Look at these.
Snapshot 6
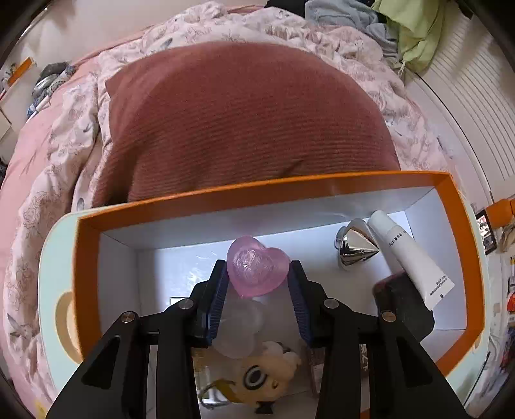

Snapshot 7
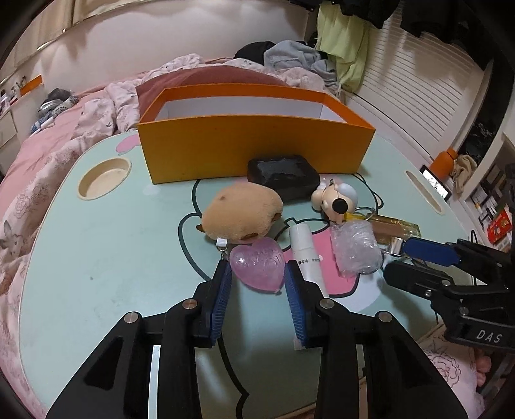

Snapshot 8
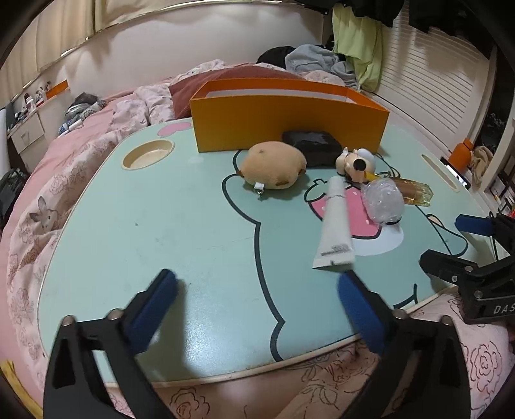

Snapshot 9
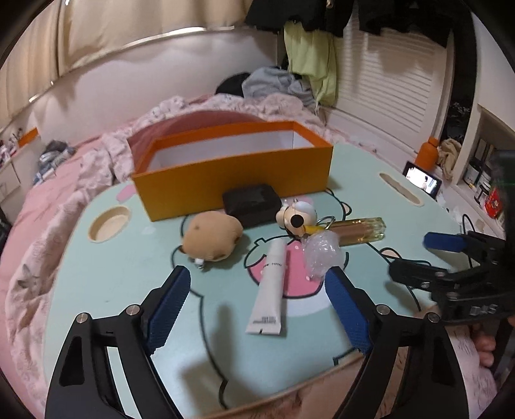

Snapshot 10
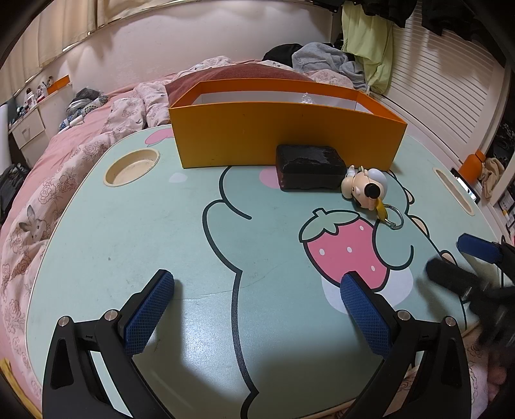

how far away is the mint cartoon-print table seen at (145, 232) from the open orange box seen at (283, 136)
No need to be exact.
Best guess: 6 inches.
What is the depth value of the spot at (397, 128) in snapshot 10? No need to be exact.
That's 6 inches.
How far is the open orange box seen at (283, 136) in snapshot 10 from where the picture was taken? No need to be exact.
Depth: 7 inches.
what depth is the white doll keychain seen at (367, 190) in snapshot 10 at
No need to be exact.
Approximately 5 inches.
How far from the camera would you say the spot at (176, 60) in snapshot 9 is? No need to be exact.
35 inches from the camera.
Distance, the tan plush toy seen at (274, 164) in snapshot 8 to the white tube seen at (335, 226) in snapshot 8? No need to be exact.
Roughly 3 inches in a straight line.
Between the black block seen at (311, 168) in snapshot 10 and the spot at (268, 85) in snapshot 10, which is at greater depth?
It would be the spot at (268, 85) in snapshot 10.
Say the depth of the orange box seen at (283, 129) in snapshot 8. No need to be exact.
That's 8 inches.
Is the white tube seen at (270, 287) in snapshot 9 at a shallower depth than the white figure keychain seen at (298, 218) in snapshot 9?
Yes
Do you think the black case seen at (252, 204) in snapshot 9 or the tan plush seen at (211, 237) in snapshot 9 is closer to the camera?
The tan plush, by the look of it.
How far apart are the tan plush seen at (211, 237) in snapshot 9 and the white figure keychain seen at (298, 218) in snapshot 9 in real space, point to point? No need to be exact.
They're about 3 inches apart.
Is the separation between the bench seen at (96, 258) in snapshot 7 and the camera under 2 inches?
No
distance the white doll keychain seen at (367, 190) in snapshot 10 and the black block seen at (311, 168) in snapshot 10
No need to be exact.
roughly 2 inches
